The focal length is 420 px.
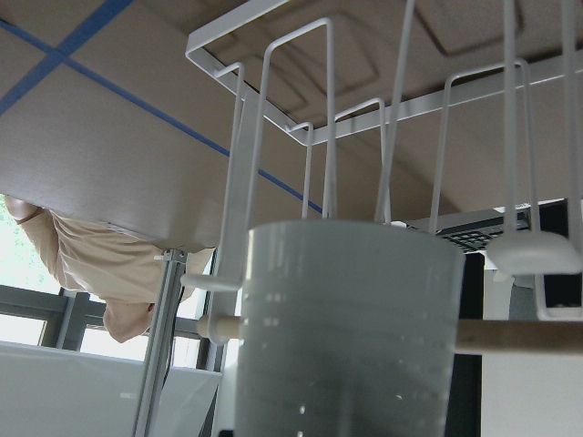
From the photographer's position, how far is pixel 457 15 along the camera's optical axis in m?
0.226

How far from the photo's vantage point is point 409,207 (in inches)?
19.31

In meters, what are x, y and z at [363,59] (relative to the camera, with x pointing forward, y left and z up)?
(0.266, -0.045, 0.100)

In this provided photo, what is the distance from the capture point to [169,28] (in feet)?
0.849

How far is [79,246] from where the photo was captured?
1.295 meters

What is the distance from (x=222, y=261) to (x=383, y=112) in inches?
6.10

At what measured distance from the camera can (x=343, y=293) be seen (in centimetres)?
10.6

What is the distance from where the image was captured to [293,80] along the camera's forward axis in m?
0.294

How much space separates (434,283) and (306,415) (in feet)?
0.156

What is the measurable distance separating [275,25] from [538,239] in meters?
0.201

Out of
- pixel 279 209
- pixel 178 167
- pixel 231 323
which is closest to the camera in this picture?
pixel 231 323

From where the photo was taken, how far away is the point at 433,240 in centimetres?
11.4

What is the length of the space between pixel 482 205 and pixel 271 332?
413 millimetres

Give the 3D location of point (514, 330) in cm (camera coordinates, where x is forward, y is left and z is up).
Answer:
(15.5, -8.2, -4.2)

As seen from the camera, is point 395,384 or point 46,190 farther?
point 46,190

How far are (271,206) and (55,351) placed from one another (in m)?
1.649

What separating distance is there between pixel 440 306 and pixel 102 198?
553 millimetres

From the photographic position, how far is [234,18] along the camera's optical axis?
235 millimetres

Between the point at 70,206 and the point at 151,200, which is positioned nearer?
the point at 151,200

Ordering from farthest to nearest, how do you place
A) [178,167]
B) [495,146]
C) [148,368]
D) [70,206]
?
[148,368] → [70,206] → [178,167] → [495,146]

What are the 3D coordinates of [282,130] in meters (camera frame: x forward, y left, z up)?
(0.360, 0.008, 0.074)

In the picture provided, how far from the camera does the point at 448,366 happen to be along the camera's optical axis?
11.9 centimetres

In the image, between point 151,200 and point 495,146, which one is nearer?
point 495,146
